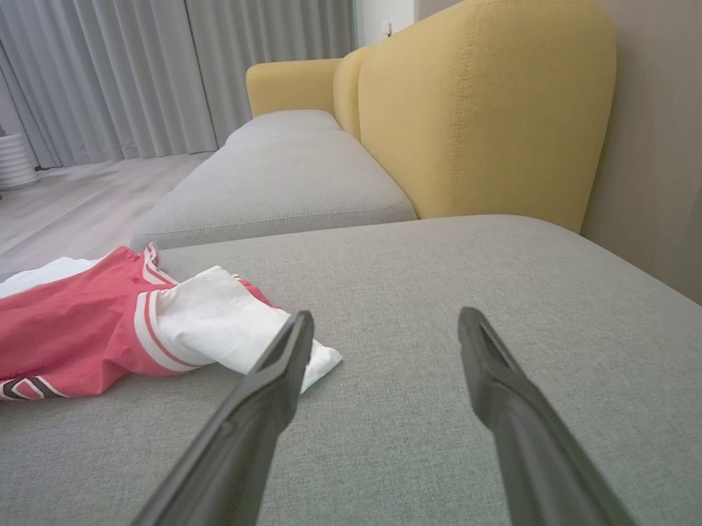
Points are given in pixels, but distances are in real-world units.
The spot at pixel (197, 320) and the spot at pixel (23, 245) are 202.5 centimetres apart.
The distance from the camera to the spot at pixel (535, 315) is 28.6 centimetres.
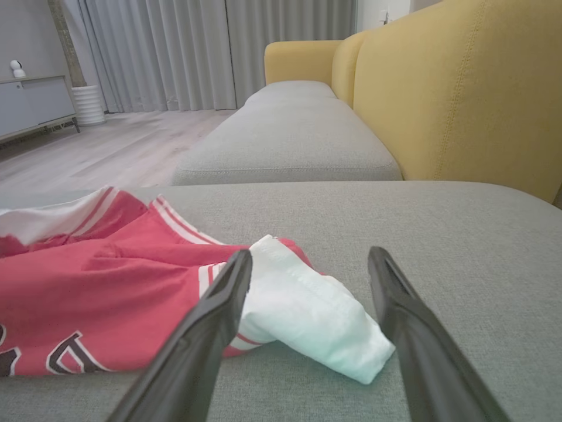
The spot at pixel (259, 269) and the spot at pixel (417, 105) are 60.7 centimetres apart.
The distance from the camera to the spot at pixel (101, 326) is 20.3 centimetres.
